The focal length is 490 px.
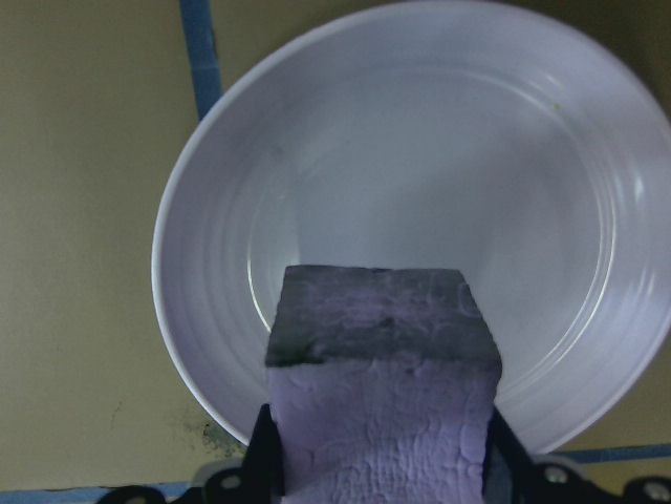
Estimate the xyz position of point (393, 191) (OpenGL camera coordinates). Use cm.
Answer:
(2.0, 2.2, -18.9)

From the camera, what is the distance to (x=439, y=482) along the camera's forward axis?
0.451 ft

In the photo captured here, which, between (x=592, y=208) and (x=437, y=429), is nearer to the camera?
(x=437, y=429)

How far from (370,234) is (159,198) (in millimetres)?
84

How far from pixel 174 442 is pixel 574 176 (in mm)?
220

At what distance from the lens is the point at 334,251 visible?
7.82 inches

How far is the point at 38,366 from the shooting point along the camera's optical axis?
22.0cm

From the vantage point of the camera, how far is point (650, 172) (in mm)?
173

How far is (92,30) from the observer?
166 mm

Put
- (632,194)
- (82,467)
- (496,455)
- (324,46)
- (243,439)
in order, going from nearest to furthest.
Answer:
(496,455)
(324,46)
(632,194)
(243,439)
(82,467)

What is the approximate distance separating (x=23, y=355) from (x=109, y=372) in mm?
38

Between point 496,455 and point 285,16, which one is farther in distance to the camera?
point 285,16

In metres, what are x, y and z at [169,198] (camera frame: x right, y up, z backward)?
(-0.058, 0.017, -0.163)

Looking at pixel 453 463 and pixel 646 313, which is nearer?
pixel 453 463

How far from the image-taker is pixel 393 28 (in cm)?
15.1

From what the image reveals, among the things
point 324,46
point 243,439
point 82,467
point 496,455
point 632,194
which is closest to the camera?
point 496,455

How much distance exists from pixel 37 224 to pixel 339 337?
14.0 cm

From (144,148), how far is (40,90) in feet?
0.13

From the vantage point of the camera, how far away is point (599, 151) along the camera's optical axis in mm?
178

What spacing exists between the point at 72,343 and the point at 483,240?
185 millimetres

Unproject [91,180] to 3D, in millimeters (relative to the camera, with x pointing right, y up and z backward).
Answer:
(-96, 27, -187)

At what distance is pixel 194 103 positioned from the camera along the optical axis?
6.96 inches

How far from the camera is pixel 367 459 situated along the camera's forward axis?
13.5 centimetres
